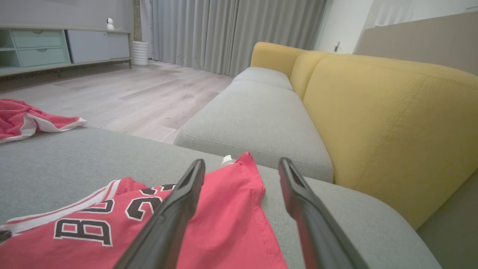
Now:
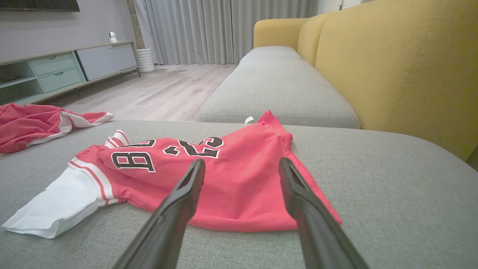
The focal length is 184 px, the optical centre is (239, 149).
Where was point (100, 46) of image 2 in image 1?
[94, 30]
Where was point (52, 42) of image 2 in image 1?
[43, 16]
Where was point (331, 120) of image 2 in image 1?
[307, 166]
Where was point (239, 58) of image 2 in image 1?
[234, 71]
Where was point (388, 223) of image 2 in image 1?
out of view
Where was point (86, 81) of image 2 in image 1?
[71, 63]
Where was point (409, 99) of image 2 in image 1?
[380, 162]
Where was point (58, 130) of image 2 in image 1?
[19, 132]
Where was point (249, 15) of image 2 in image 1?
[252, 32]
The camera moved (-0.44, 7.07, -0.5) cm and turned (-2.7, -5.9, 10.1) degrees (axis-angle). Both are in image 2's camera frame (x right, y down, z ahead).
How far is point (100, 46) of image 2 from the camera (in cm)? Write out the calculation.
In image 1: (94, 30)
Lens distortion: too large to triangulate
Depth by eye: about 205.5 cm
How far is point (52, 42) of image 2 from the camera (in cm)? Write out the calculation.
In image 1: (43, 16)
Lens distortion: too large to triangulate
Depth by eye: about 187.4 cm
